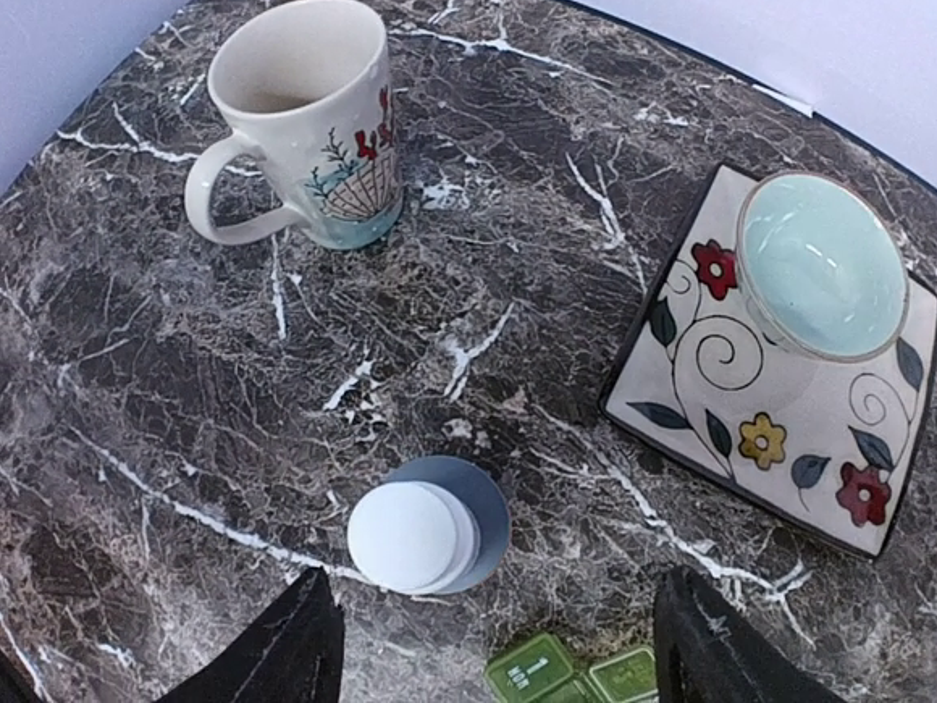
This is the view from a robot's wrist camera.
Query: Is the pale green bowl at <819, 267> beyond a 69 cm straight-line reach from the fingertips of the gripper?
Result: nope
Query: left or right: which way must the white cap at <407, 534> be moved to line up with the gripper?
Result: right
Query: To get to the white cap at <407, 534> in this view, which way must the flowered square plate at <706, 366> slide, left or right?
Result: left
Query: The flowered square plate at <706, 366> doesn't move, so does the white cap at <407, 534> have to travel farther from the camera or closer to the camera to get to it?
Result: farther
